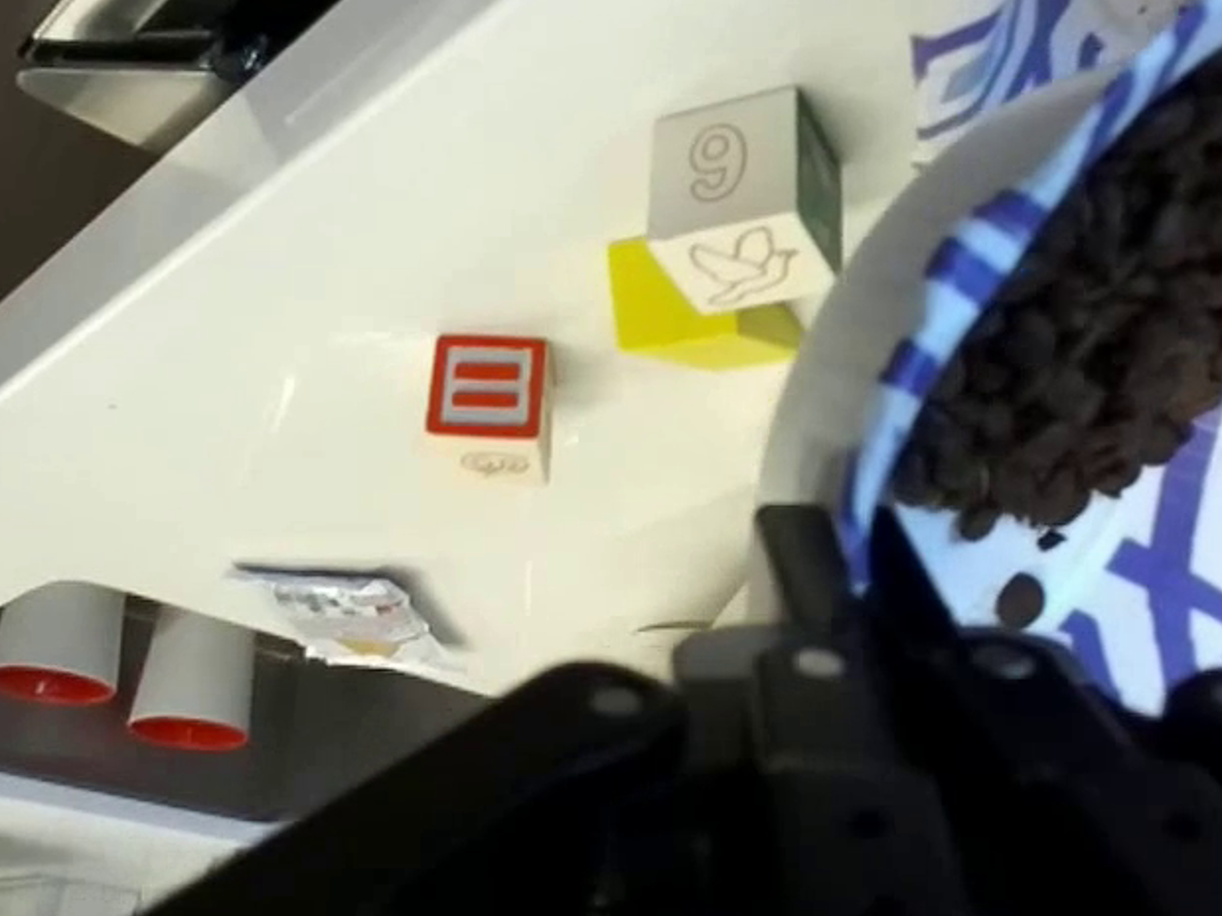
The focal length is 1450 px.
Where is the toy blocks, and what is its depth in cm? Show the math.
Position in the image: (745, 202)
Endpoints: (725, 102), (759, 306)
Apparent size = sqrt((759 - 725)^2 + (306 - 102)^2) = 207 px
True size ≈ 4.1 cm
Distance from the camera = focal length * true size / apparent size = 1450 * 4.1 / 207 = 28.7 cm
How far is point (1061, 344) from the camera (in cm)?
19.2
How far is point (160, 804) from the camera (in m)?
1.137
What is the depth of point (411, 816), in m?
0.104
